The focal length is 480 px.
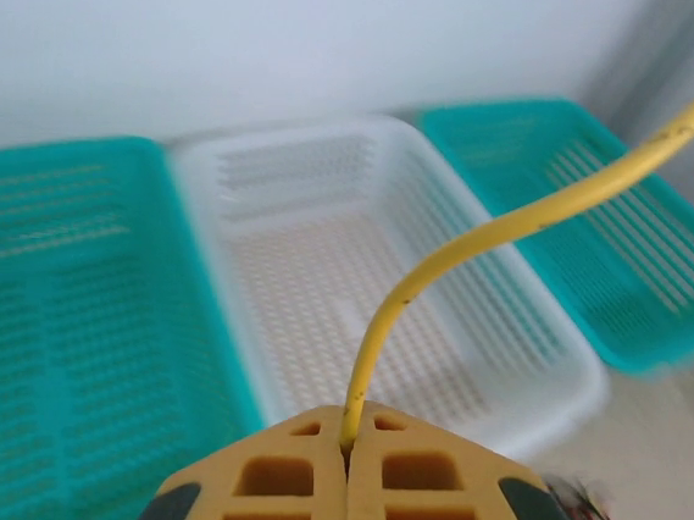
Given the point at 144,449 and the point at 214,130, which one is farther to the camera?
the point at 214,130

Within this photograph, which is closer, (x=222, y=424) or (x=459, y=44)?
(x=222, y=424)

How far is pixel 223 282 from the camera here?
0.35 m

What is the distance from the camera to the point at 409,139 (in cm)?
51.4

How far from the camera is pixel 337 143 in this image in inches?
19.87

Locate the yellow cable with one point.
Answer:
(505, 223)

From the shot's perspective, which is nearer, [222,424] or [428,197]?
[222,424]

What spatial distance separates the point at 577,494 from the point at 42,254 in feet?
1.73

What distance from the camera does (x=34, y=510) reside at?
322 mm

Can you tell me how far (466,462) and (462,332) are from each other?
0.42 metres

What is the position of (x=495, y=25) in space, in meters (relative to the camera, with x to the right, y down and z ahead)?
(0.190, -0.300, 0.600)

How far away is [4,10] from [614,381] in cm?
65.5

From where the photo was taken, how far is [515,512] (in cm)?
5.7

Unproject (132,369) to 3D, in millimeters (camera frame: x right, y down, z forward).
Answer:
(-179, 91, 394)

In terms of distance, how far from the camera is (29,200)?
0.41 m

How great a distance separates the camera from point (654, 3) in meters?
0.70

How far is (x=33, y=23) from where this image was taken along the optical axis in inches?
15.12

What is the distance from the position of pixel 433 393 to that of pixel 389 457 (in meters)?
0.39
